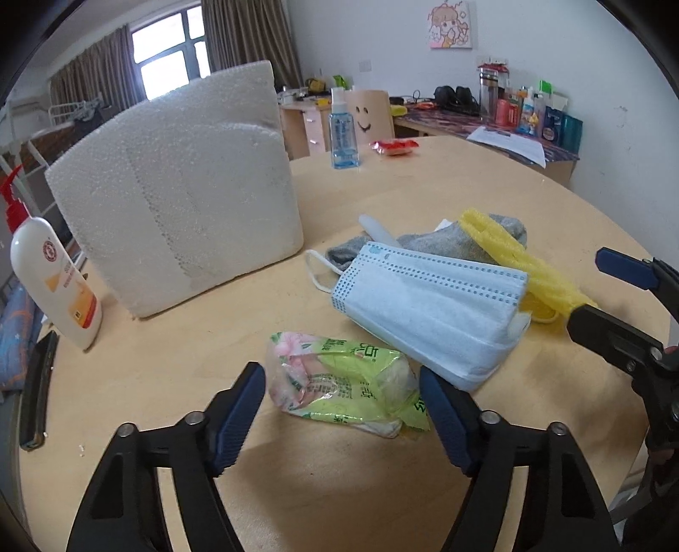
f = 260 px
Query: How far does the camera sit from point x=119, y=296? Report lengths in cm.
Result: approximately 16.0 cm
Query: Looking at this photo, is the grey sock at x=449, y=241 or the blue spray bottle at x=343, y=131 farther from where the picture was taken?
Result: the blue spray bottle
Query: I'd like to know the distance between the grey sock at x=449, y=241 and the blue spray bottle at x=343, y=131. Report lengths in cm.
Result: approximately 25.2 cm
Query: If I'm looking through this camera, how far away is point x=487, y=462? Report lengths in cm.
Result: approximately 5.2 cm
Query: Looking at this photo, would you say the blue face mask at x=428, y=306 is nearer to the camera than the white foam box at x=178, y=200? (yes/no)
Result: yes
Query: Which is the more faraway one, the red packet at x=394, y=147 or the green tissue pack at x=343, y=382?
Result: the red packet
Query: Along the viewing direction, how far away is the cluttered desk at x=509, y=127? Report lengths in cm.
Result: approximately 68.6 cm
